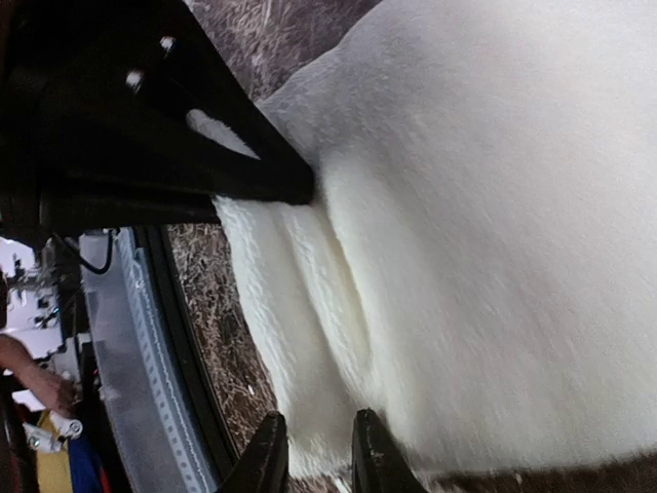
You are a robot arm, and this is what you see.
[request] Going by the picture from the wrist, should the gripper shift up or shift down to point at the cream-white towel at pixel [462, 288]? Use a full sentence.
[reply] In the wrist camera image, pointing straight at the cream-white towel requires the gripper to move up.
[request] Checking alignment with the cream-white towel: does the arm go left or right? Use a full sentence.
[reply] The cream-white towel is positioned to the gripper's right.
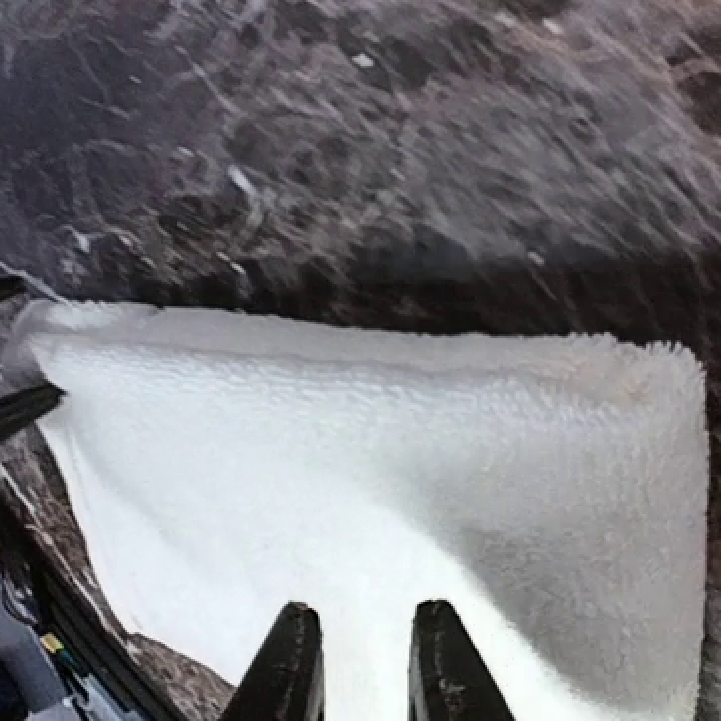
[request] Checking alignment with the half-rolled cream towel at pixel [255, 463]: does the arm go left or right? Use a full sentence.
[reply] The half-rolled cream towel at pixel [255, 463] is positioned to the gripper's left.
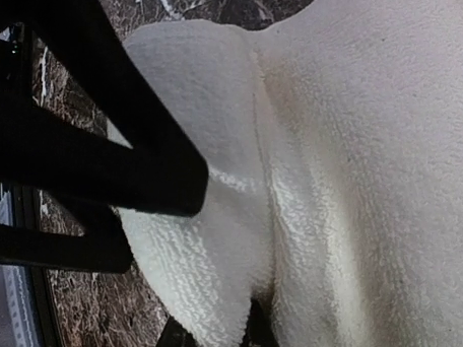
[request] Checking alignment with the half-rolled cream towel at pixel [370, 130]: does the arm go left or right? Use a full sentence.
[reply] The half-rolled cream towel is positioned to the gripper's right.
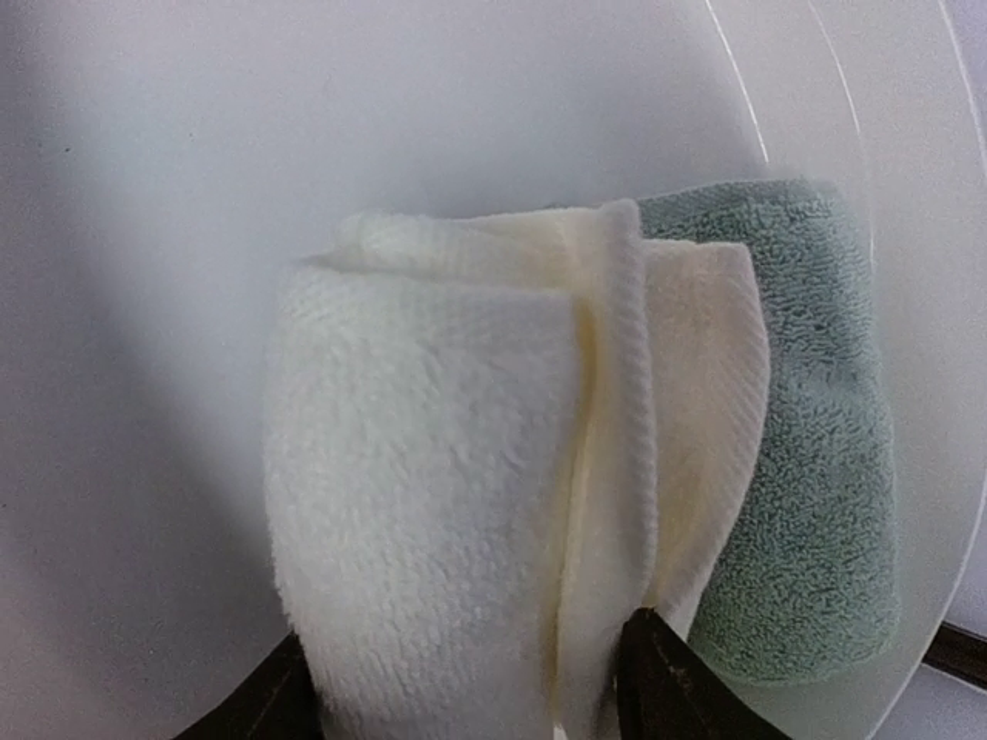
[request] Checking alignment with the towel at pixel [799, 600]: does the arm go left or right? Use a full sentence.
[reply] The towel at pixel [799, 600] is positioned to the gripper's right.
